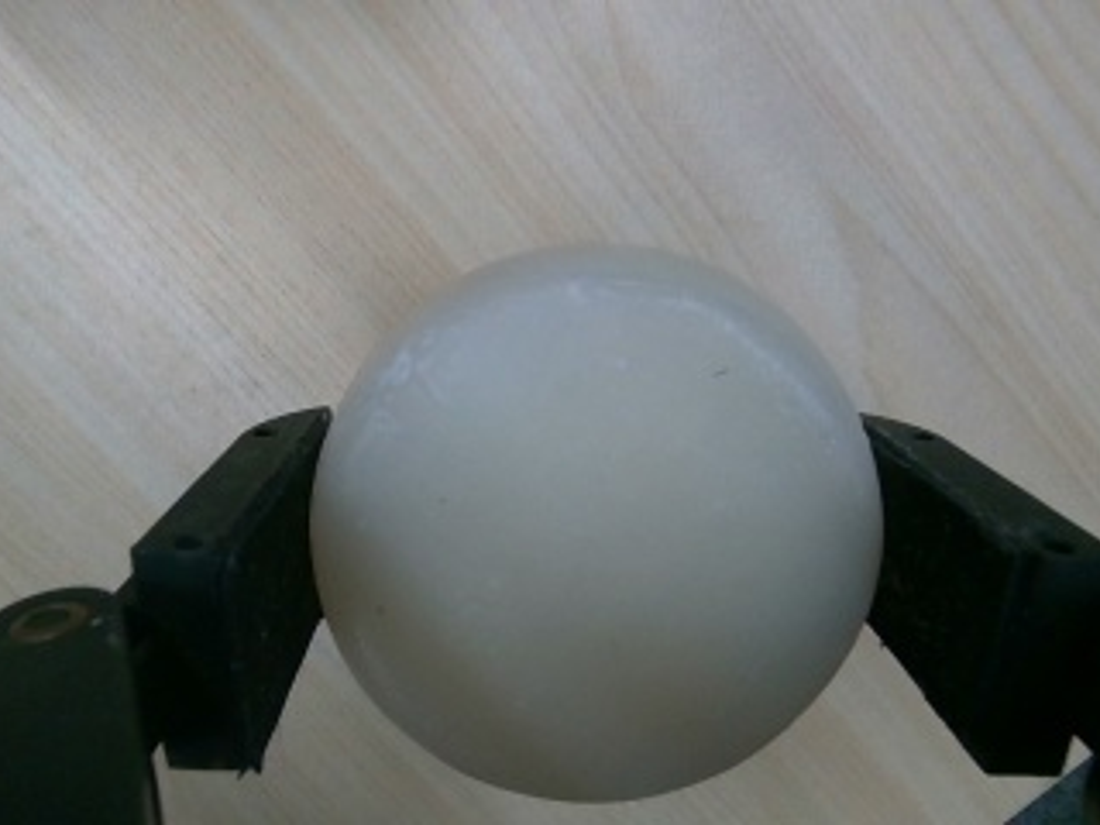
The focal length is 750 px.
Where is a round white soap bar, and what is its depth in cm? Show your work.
Pixel: (596, 520)
Edges: (314, 524), (878, 524)
Apparent size = 878 - 314 = 564 px
True size: about 6.2 cm
Distance = focal length * true size / apparent size = 750 * 6.2 / 564 = 8.2 cm
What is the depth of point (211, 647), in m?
0.07
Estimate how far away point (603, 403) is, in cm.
7.4
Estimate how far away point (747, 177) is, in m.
0.15
